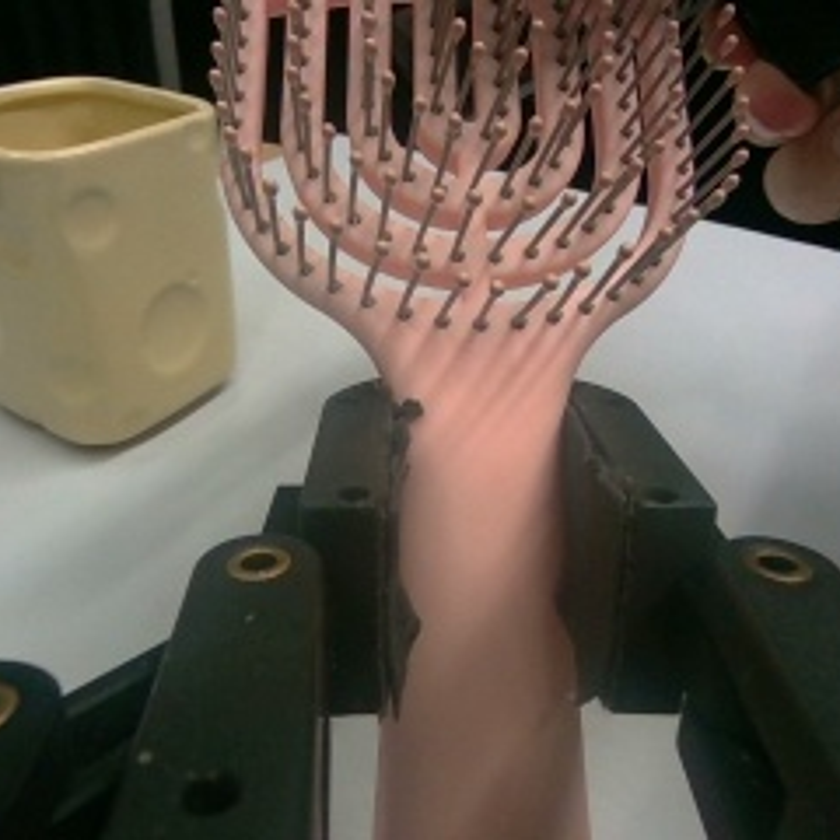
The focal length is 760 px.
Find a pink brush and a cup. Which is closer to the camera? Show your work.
Pink brush: pixel (477, 236), depth ≈ 9.3 cm
Cup: pixel (61, 166), depth ≈ 21.4 cm
Compare the depths: 9.3 < 21.4
Closer to the camera: pink brush
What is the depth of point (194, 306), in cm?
27.7
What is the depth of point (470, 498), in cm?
9.4
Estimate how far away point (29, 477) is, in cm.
26.7
